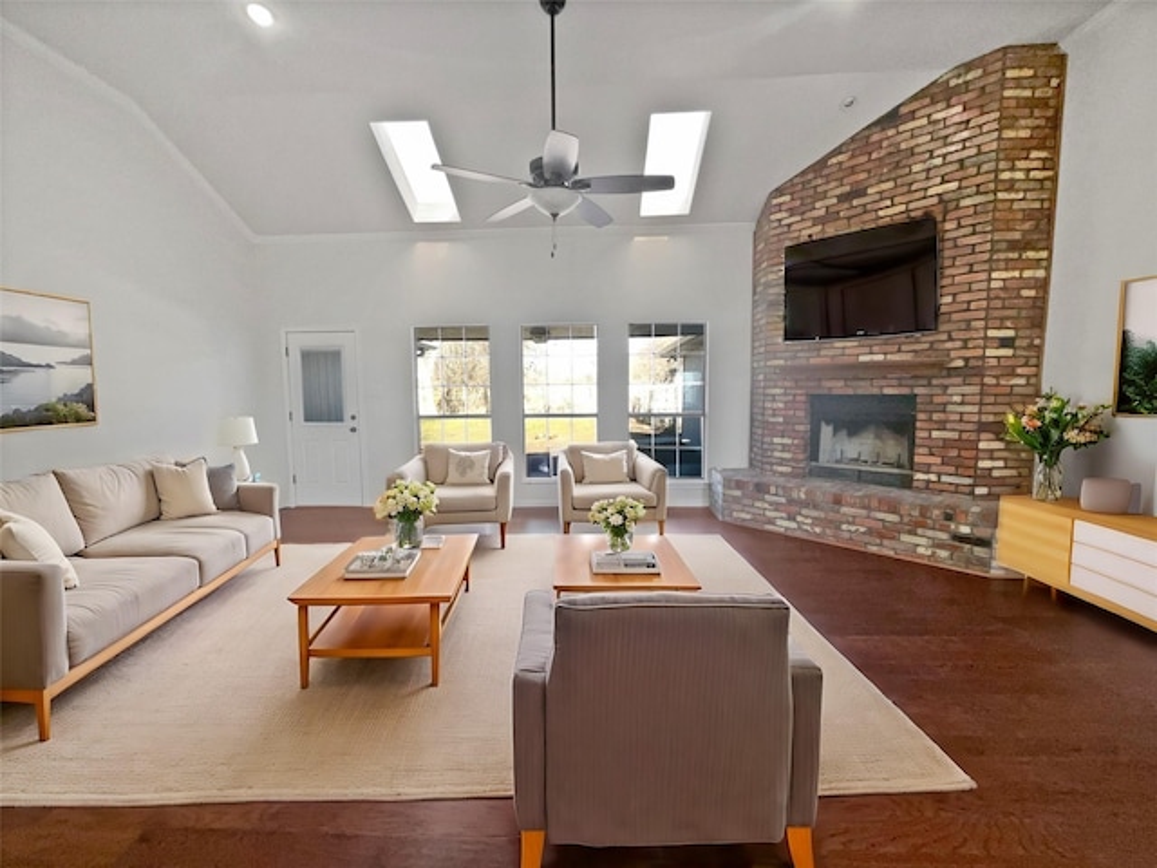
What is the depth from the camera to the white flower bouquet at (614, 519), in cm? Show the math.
Edges: (589, 513), (645, 513)
True size parallel to the image plane ≈ 34.0 cm
Apparent size = 645 - 589 = 56 px
Focal length ≈ 560 px
Depth = focal length * true size / apparent size = 560 * 34.0 / 56 = 340.0 cm
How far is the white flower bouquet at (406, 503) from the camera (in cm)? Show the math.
Edges: (374, 503), (438, 503)
True size parallel to the image plane ≈ 38.7 cm
Apparent size = 438 - 374 = 64 px
Depth = focal length * true size / apparent size = 560 * 38.7 / 64 = 338.6 cm
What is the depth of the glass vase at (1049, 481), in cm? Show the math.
Edges: (1037, 455), (1037, 499)
True size parallel to the image plane ≈ 30.6 cm
Apparent size = 499 - 455 = 44 px
Depth = focal length * true size / apparent size = 560 * 30.6 / 44 = 389.5 cm
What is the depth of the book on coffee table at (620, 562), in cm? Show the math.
Edges: (590, 562), (658, 562)
True size parallel to the image plane ≈ 39.9 cm
Apparent size = 658 - 590 = 68 px
Depth = focal length * true size / apparent size = 560 * 39.9 / 68 = 328.6 cm
